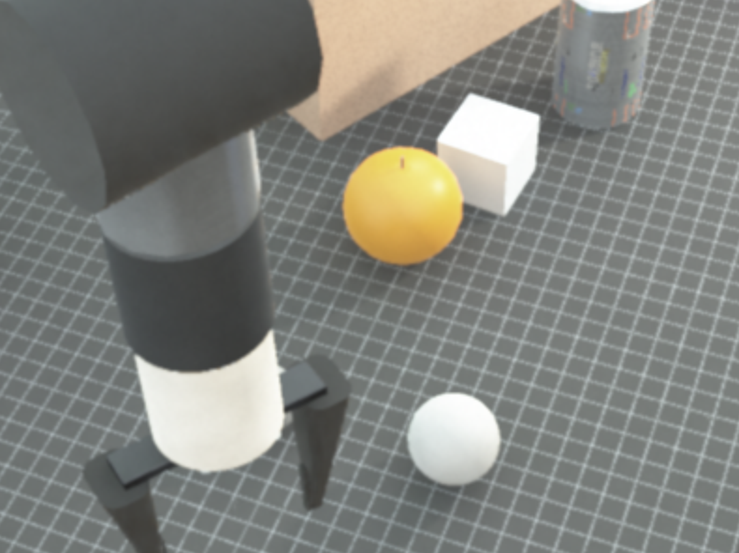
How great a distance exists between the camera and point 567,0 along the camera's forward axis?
1183 mm

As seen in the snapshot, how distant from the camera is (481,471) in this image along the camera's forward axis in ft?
3.35

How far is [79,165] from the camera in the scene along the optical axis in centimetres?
55.6

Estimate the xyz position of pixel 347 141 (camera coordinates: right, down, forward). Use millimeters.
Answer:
(-17, -104, 1253)

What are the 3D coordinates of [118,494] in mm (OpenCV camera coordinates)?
(-107, 93, 696)

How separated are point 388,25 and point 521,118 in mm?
125

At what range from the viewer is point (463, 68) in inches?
51.39

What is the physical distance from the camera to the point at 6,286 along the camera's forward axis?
3.810 feet

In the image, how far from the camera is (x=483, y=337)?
1125 mm

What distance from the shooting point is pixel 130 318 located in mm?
641

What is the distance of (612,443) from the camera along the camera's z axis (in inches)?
41.99

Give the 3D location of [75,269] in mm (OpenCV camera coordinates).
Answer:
(-212, -5, 1171)

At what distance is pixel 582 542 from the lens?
1.02m
